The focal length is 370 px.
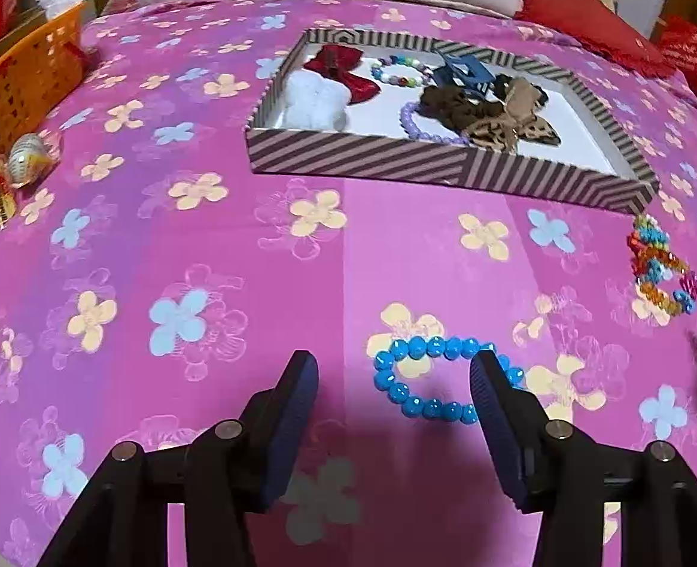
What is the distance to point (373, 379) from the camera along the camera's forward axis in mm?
170

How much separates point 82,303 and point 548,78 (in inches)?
20.08

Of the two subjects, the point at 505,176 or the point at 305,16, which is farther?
the point at 305,16

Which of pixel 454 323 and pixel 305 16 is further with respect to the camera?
pixel 305 16

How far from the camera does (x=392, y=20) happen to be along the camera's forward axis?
1.548 feet

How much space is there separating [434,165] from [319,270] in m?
0.103

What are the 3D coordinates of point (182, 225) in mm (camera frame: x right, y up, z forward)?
(-109, 36, 220)

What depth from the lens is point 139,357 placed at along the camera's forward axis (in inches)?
6.68

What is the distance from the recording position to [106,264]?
0.658 feet

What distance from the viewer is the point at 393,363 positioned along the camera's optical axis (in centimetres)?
17.3

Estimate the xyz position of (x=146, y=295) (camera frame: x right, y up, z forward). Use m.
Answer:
(-0.118, -0.008, 0.190)

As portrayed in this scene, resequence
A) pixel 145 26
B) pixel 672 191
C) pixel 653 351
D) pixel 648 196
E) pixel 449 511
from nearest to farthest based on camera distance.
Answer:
pixel 449 511, pixel 653 351, pixel 648 196, pixel 672 191, pixel 145 26

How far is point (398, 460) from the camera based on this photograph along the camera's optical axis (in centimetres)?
14.8

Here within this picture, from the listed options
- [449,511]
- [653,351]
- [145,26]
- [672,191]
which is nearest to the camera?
[449,511]

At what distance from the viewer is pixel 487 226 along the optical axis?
0.227 m

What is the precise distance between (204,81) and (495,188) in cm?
31.6

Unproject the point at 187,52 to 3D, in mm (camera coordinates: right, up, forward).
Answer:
(-229, 303, 391)

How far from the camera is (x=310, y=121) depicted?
217mm

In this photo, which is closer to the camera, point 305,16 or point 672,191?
point 672,191

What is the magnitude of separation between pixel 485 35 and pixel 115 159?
1.700 feet

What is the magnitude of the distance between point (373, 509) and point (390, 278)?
0.395 feet

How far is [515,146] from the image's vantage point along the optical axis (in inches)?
9.58

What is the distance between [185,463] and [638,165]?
0.370 metres
